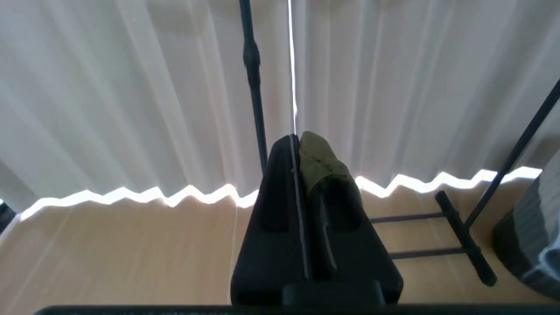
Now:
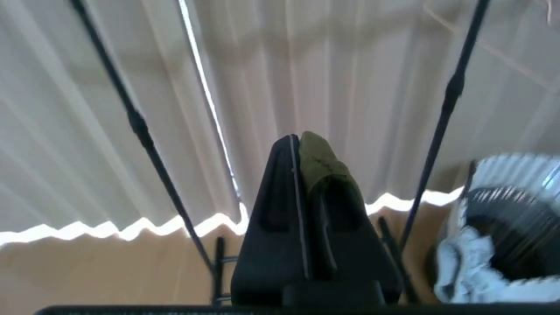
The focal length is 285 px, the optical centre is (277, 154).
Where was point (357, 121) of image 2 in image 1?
[439, 86]
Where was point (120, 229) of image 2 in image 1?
[166, 195]
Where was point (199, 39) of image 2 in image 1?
out of view
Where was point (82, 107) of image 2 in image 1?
[155, 54]
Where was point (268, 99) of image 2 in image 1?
[356, 54]
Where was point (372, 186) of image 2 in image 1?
[436, 163]
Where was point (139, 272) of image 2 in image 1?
[189, 240]
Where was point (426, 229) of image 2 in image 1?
[489, 208]
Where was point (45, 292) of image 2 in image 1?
[92, 256]
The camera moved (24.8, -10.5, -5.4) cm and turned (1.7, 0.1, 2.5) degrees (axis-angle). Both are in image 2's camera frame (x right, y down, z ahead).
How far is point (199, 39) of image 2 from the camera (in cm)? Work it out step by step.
In image 1: out of view, so can't triangulate
Depth by eye ≈ 76.6 cm
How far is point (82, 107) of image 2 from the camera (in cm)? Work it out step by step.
In image 1: (155, 54)
Lens distortion: small
With the camera's turn undone = (155, 54) rotated by (-1.7, -0.1, -2.5) degrees = (152, 69)
Parallax in x = 152 - 82 = 70 px
Pixels from centre = 152 - 277 = -125 px
Depth = (focal length × move right - pixels from centre × move ahead) / parallax = (285 × 24.8 - (-125) × (-5.4)) / 70 = (7068 - 675) / 70 = 6393 / 70 = 91.3 cm
